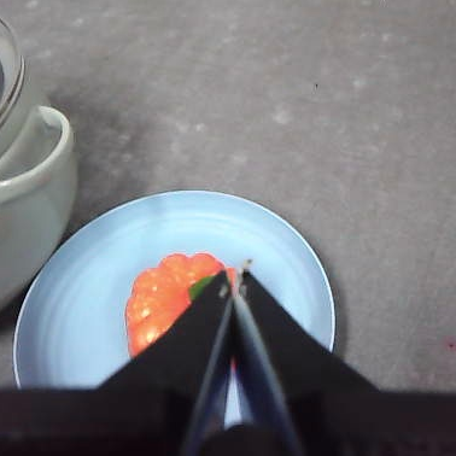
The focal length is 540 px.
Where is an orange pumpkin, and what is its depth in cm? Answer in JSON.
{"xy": [158, 300], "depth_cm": 31.2}
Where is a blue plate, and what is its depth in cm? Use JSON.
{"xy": [70, 331], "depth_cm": 36.5}
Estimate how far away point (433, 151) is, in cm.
45.5
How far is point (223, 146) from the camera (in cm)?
47.8
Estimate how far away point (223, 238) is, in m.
0.404
